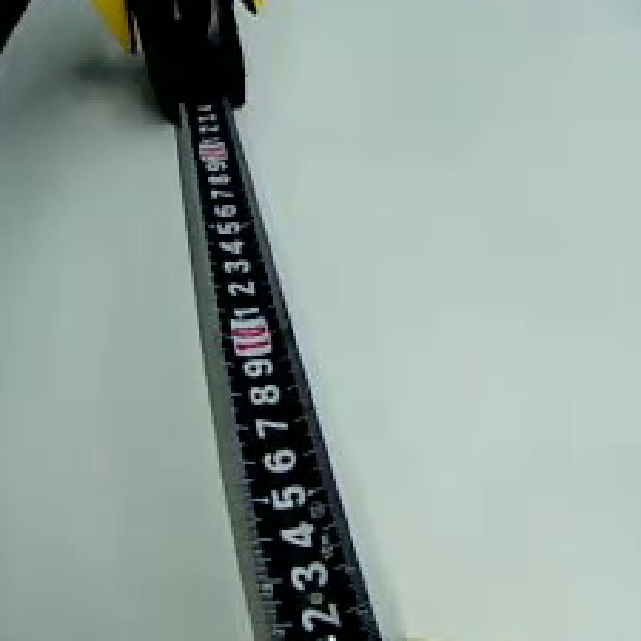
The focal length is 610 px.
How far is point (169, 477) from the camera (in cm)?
15.9
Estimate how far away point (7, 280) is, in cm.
21.1
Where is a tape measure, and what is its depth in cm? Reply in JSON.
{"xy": [309, 596], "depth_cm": 12.4}
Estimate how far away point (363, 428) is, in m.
0.163
